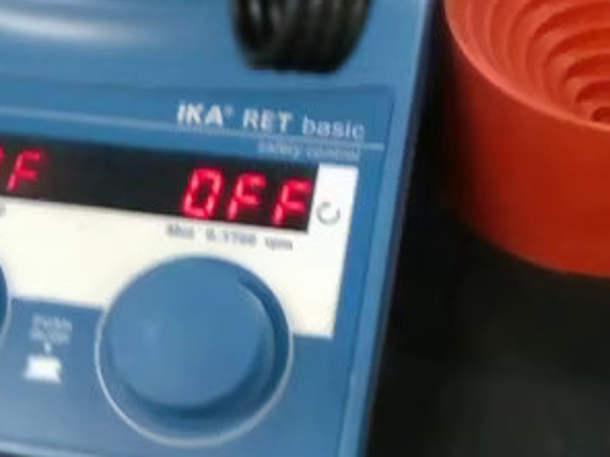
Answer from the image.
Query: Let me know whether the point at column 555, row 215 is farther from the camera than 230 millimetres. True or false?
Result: True
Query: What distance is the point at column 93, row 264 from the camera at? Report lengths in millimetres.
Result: 276
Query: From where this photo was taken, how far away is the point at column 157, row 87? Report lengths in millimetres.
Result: 295
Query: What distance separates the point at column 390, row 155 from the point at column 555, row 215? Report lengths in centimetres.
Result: 5.4
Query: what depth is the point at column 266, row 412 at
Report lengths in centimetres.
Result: 26.0
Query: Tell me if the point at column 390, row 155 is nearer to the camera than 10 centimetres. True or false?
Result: False
